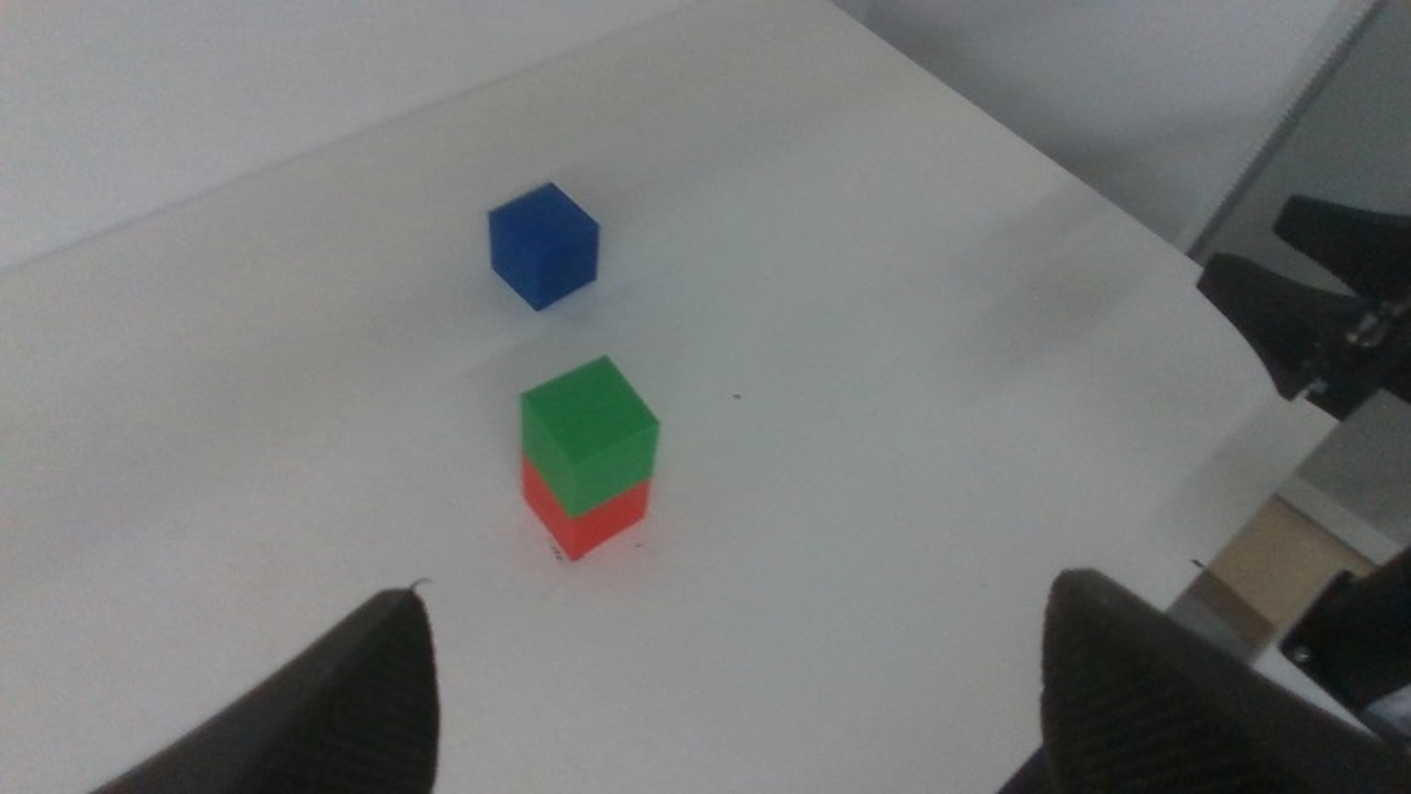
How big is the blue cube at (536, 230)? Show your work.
Real span ≈ 6.5 cm
Endpoints: (518, 198), (570, 290)
Span in pixels = √((570 - 518)² + (290 - 198)²) = 106 px
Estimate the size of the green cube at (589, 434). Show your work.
Real span ≈ 7.0 cm
Endpoints: (559, 377), (621, 493)
Span in pixels = √((621 - 559)² + (493 - 377)²) = 132 px
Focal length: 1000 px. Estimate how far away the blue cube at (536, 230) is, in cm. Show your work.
Depth = focal length · real span / span in pixels = 1000 · 6.5 / 106 = 61.3 cm
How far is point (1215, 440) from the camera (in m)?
0.631
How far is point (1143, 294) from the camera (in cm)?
69.8
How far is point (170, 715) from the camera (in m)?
0.480
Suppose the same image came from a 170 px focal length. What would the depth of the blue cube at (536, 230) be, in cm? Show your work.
Depth = focal length · real span / span in pixels = 170 · 6.5 / 106 = 10.4 cm
